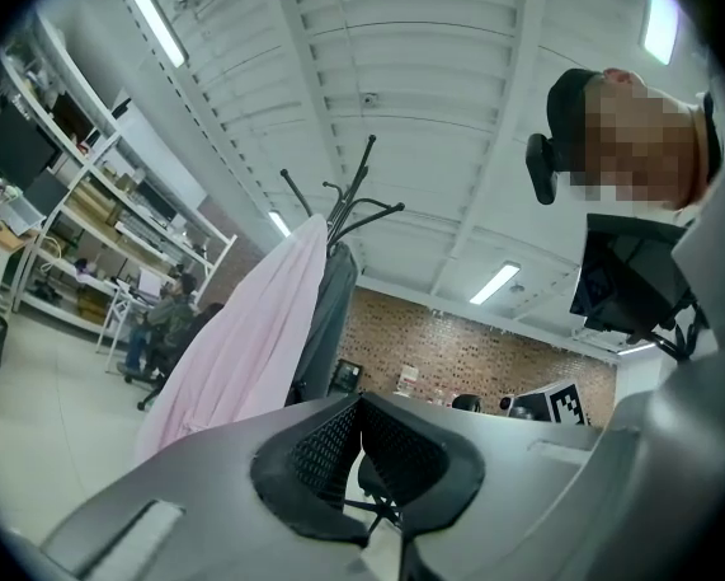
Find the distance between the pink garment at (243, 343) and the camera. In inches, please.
10.3 inches.
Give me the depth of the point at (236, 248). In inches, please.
Roughly 173.5 inches.
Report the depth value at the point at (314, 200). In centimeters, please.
252.6 centimeters.
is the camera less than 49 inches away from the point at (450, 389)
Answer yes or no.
No.
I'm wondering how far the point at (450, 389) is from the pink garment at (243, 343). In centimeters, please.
The distance is about 331.9 centimeters.
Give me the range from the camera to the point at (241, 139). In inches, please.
Estimated at 69.9 inches.
